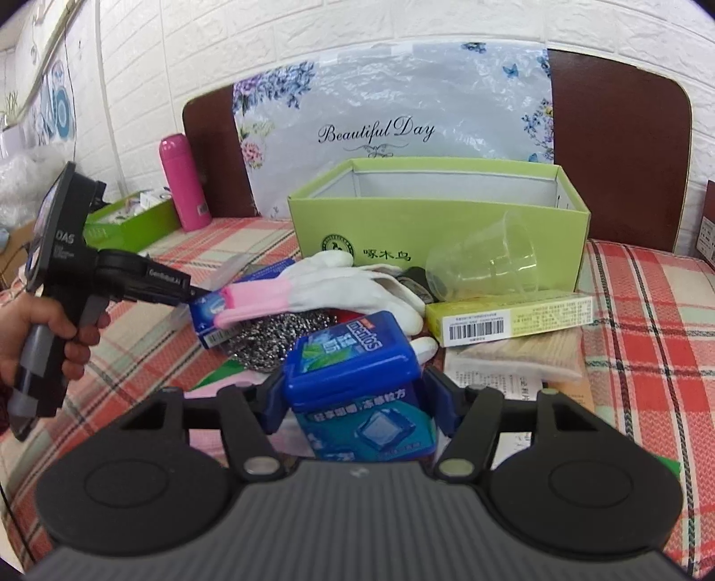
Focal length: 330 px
Measure the straight-line distance from the yellow-green carton @ (514, 315) to the open light-green box @ (447, 224). Reply in plain English.
10.6 centimetres or so.

Depth to the blue mint box @ (353, 358), please. Reply in plain English.
Maybe 11.7 centimetres.

depth of the white-and-pink glove @ (340, 286)
Reply in plain English.
Depth: 23.0 centimetres.

Please report the distance between the lens and the yellow-green carton @ (514, 315). Reply in plain English.
Approximately 20.3 centimetres.

distance camera the open light-green box @ (447, 224)
Reply in plain English.
About 27.4 centimetres.

depth of the steel scourer @ (277, 335)
Reply in plain English.
Looks like 20.9 centimetres.

